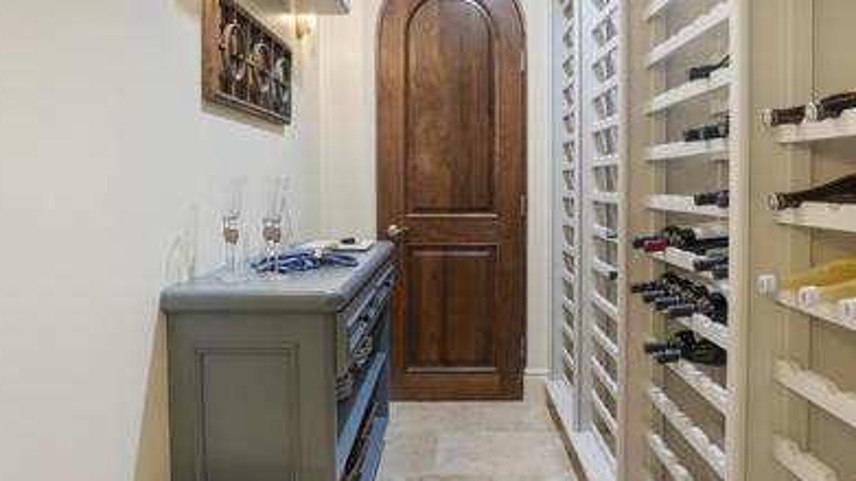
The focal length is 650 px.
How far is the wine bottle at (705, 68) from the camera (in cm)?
155.8
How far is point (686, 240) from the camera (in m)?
1.611
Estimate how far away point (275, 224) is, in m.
2.072
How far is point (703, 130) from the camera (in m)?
1.441
